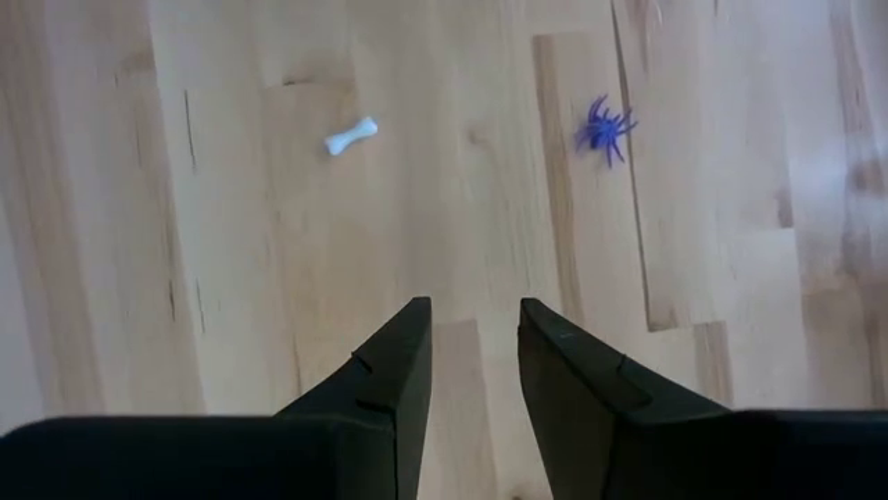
From the viewpoint of someone facing the lens, which side is the purple spider on when compared to the white bone, left or right?
a. left b. right
Answer:
a.
Looking at a transparency of this image from its reverse side, is the purple spider to the right or left?
a. right b. left
Answer:
b.
